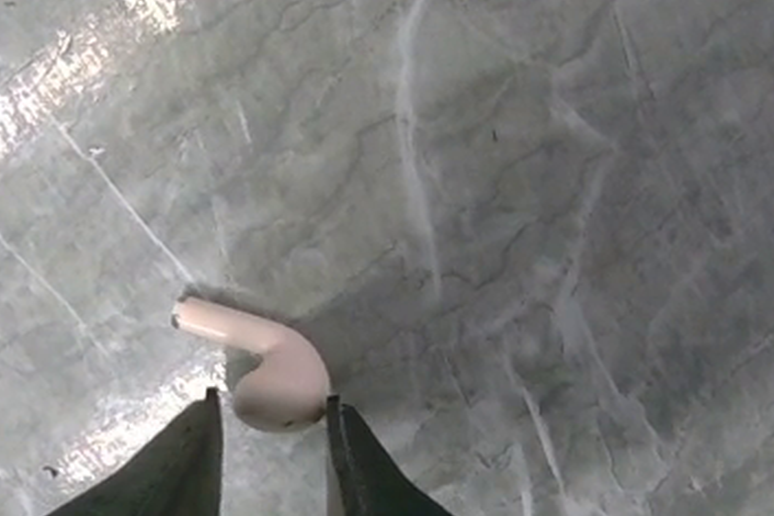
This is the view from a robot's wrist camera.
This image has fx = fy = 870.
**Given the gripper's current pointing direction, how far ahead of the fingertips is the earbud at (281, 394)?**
Roughly 0.3 in ahead of the tips.

